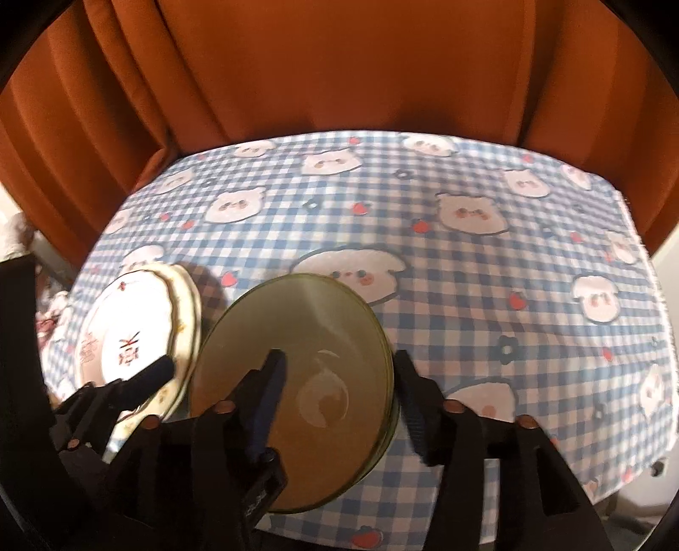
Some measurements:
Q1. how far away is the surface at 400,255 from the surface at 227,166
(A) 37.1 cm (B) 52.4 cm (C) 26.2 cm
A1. A

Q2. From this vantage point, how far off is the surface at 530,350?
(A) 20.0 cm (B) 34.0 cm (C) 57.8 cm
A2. A

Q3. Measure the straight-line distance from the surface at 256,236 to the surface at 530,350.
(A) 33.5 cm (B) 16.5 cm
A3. A

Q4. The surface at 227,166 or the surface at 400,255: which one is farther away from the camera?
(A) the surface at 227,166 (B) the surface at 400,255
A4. A

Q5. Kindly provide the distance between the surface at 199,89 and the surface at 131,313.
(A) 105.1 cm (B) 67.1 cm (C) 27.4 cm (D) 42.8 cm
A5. D

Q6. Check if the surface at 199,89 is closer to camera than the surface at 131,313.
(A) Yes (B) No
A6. B

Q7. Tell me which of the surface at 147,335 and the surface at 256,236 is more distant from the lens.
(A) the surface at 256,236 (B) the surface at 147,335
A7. A

